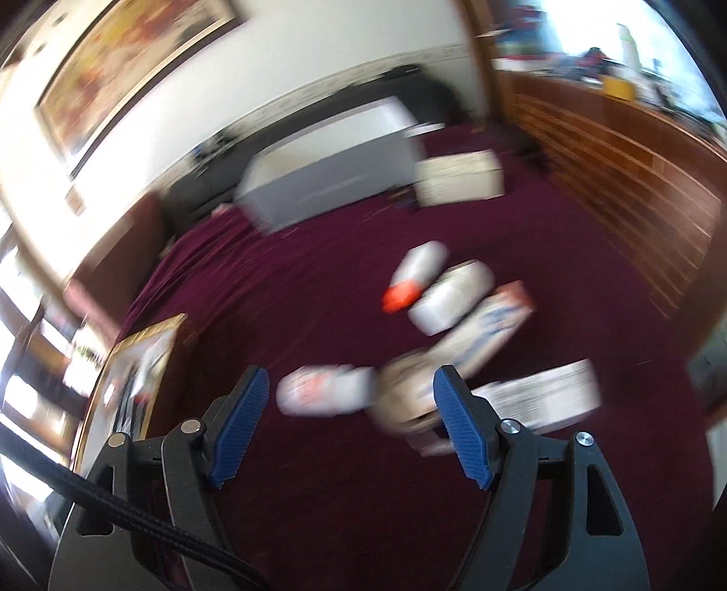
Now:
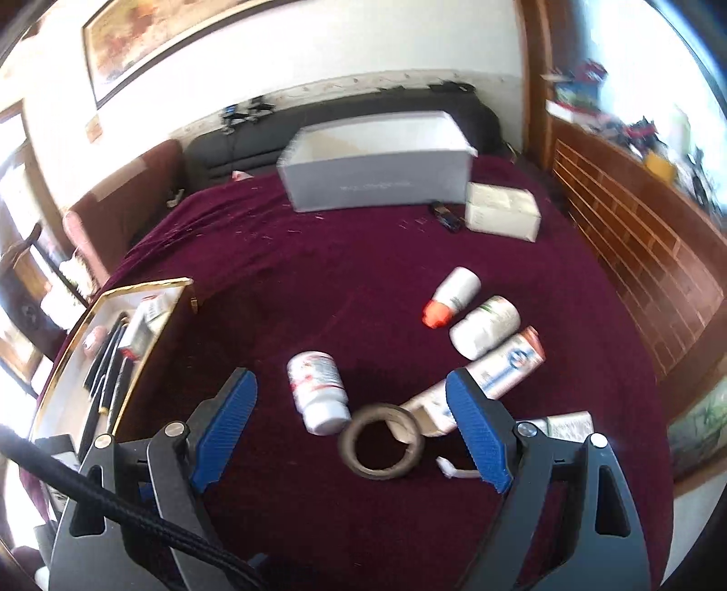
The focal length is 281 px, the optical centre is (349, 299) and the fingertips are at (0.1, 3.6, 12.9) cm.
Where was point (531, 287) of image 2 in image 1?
[501, 243]
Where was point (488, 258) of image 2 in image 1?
[453, 227]
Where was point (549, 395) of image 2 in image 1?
[539, 350]
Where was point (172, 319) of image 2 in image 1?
[173, 356]
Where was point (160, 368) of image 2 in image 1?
[169, 404]
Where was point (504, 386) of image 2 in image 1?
[488, 351]
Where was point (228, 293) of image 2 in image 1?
[218, 323]
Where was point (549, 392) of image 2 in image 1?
[539, 347]
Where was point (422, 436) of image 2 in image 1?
[399, 423]
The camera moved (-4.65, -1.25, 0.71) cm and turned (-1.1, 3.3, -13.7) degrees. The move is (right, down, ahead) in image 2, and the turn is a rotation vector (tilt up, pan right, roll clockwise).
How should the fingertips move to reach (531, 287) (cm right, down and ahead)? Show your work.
Match in image 1: (501, 243)
Lens distortion: too large to triangulate
Depth ~ 26.8 cm
Right of the camera ~ 20.5 cm
Down from the camera ~ -1.4 cm
Offset = (right, down, depth) - fingertips = (20.5, -1.4, 26.8) - (0.1, 3.6, 12.9) = (20.4, -5.0, 13.9) cm
Would closing now pinch that exact spot? no
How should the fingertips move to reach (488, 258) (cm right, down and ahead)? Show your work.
Match in image 1: (453, 227)
Lens distortion: too large to triangulate
Depth ~ 31.1 cm
Right of the camera ~ 17.1 cm
Down from the camera ~ -5.0 cm
Offset = (right, down, depth) - fingertips = (17.1, -5.0, 31.1) - (0.1, 3.6, 12.9) = (17.0, -8.6, 18.2) cm
Would closing now pinch that exact spot? no
